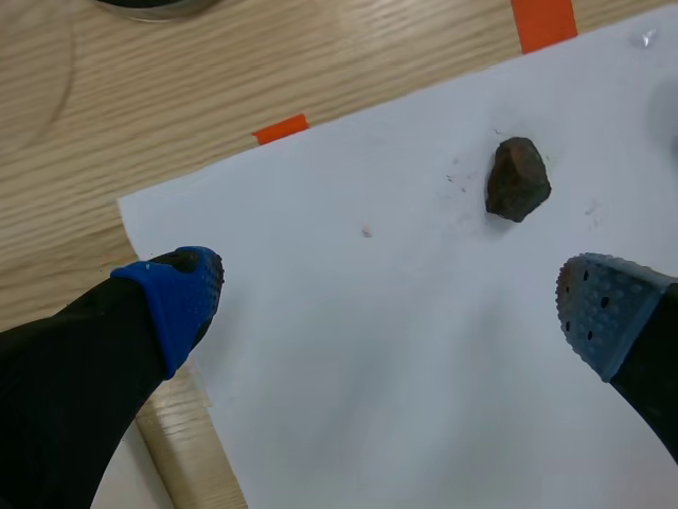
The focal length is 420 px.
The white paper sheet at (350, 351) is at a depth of 17.7 centimetres.
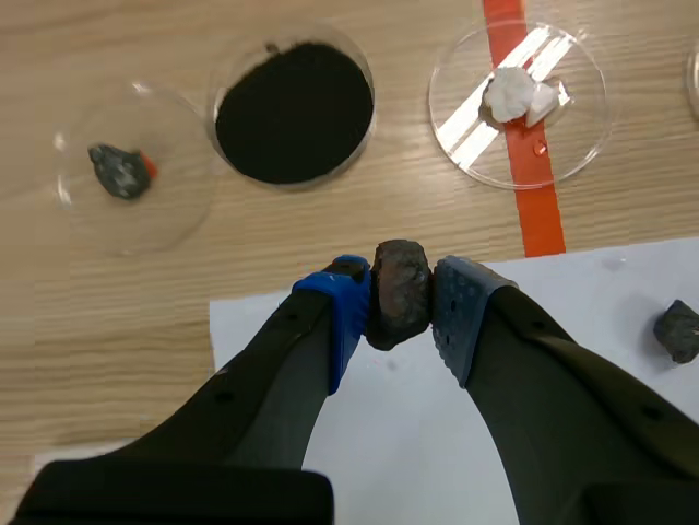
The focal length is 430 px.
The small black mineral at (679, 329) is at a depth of 19.0 centimetres.
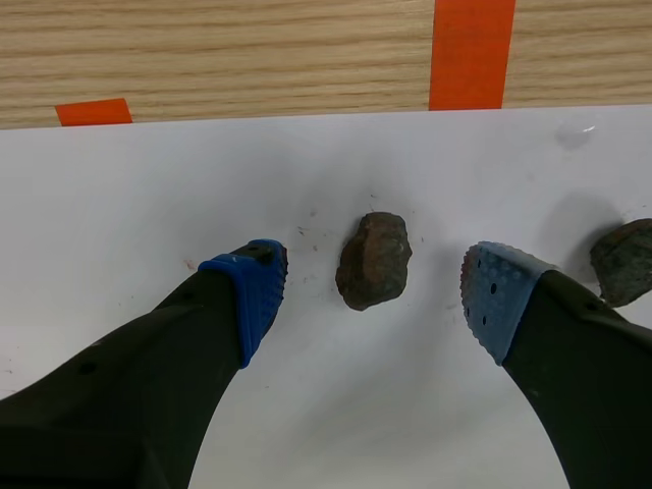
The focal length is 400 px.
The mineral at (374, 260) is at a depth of 11.2 centimetres.
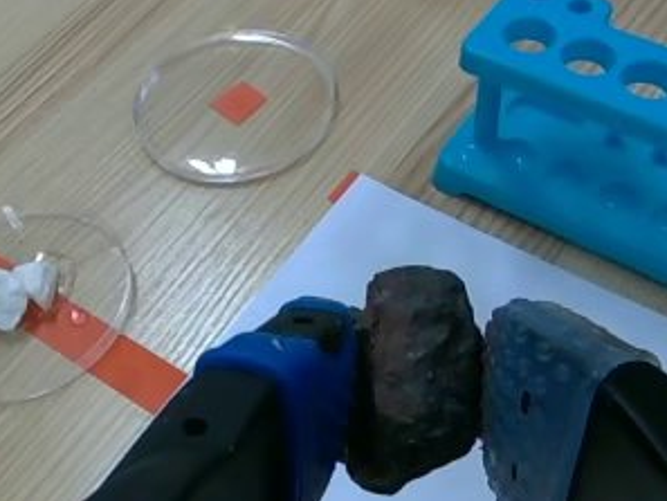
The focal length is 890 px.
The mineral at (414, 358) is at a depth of 14.1 centimetres.
